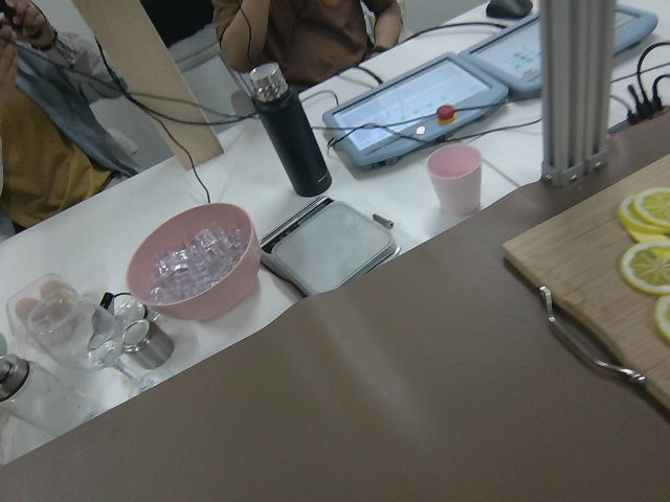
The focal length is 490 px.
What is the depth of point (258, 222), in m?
0.839
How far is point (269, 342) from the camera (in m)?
0.522
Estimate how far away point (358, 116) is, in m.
0.917
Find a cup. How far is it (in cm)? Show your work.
Location: (454, 164)
Endpoints: (454, 143), (454, 214)
Size in pixels = 214 - 143 = 71 px
Physical size: about 10.2 cm
Depth = focal length * physical size / size in pixels = 490 * 10.2 / 71 = 70.4 cm
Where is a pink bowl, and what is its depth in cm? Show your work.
Location: (226, 293)
Endpoints: (129, 287), (257, 244)
Size in pixels = sqrt((257 - 129)^2 + (287 - 244)^2) = 135 px
Physical size: about 18.9 cm
Depth = focal length * physical size / size in pixels = 490 * 18.9 / 135 = 68.6 cm
